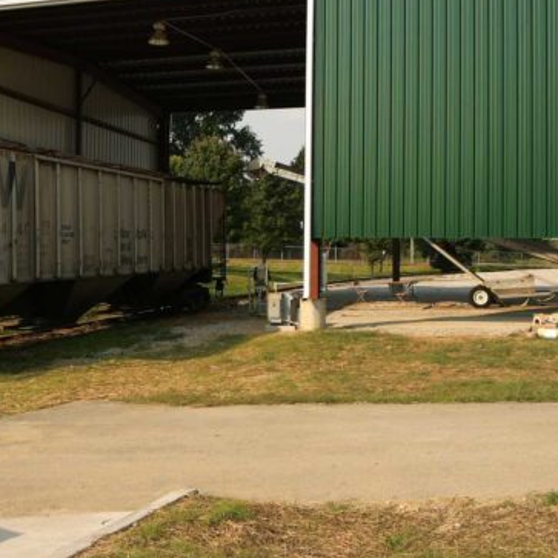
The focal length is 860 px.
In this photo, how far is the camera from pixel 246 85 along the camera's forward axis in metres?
31.6

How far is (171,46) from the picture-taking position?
88.2ft

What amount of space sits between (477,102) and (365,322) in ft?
19.8

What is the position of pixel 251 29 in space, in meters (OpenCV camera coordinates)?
(-0.81, -7.35, 25.06)

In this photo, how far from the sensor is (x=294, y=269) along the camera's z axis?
58.4m

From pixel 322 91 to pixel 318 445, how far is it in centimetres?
1247

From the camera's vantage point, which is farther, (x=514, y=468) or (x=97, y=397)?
(x=97, y=397)

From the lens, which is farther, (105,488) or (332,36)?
(332,36)

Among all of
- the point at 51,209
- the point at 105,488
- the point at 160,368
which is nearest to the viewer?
the point at 105,488

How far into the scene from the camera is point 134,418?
1026cm

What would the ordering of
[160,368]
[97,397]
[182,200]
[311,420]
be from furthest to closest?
[182,200] → [160,368] → [97,397] → [311,420]

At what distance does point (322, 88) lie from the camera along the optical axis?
19.5 meters

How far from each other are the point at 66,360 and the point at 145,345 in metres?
2.29

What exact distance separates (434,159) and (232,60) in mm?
11396

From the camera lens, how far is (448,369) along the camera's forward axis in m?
13.5

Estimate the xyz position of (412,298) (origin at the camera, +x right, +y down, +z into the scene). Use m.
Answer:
(4.51, 0.67, 29.01)

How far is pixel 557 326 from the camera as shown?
17.7m

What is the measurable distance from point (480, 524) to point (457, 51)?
14.9 m

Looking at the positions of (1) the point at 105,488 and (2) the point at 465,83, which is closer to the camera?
(1) the point at 105,488

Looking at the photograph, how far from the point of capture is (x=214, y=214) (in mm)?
28590

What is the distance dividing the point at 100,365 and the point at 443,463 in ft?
29.4

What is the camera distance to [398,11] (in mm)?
18956

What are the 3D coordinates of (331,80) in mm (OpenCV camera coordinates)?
(1191, -4518, 19396)
